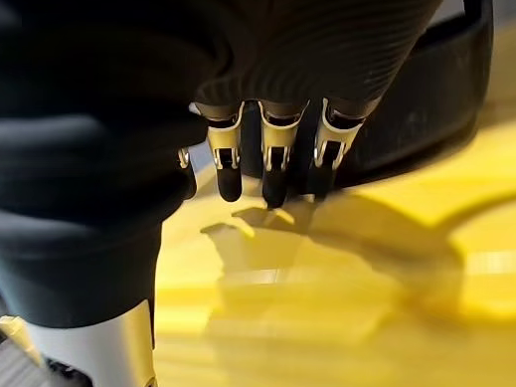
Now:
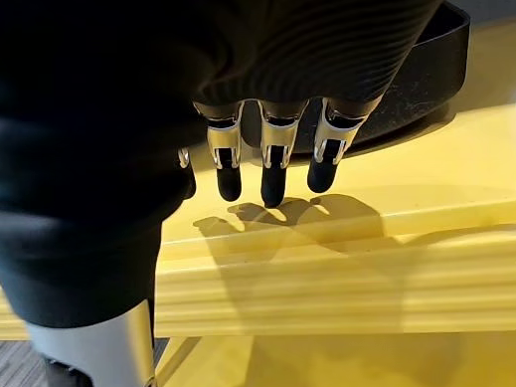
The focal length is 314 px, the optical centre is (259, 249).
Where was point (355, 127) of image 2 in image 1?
on the gripper
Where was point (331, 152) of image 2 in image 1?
on the gripper
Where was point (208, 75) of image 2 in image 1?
on the gripper
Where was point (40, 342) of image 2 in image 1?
on the gripper
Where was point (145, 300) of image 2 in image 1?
on the gripper
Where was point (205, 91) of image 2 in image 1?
on the gripper
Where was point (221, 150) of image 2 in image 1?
on the gripper
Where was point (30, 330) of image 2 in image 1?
on the gripper
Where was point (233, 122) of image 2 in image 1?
on the gripper
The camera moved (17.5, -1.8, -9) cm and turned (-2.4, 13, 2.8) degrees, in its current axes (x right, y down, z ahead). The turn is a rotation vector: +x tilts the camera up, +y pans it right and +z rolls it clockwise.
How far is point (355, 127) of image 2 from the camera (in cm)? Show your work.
Match in image 1: it moves with the camera, so can't triangulate
Depth ≈ 13.1 cm
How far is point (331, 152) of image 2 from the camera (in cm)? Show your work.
Match in image 1: it moves with the camera, so can't triangulate
Depth ≈ 14.5 cm
